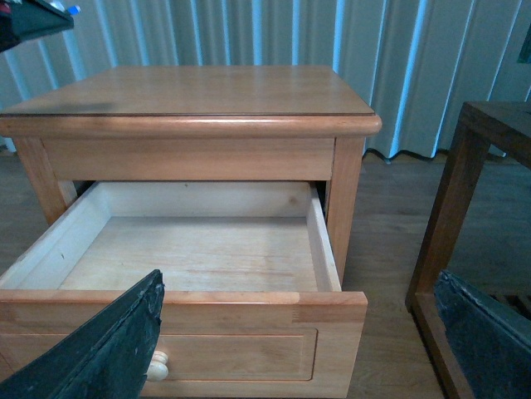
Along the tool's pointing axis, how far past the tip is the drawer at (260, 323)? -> Only counting the approach direction, the drawer at (260, 323) is forward of the fingertip plane by 11.7cm.
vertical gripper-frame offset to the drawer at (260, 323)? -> Viewed through the wrist-mounted camera, the drawer at (260, 323) is displaced vertically from the gripper's boresight by 16.0cm down.
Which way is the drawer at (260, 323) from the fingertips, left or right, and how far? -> Measured sideways from the fingers, the position of the drawer at (260, 323) is 1.2cm left.
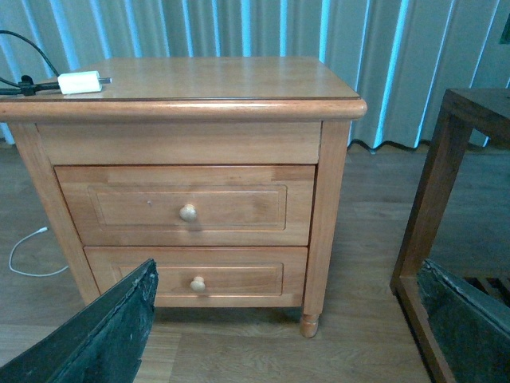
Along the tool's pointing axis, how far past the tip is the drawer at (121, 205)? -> Only counting the approach direction, the drawer at (121, 205) is forward of the fingertip plane by 33.1cm.
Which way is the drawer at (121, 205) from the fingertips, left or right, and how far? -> Measured sideways from the fingers, the position of the drawer at (121, 205) is 21.2cm left.
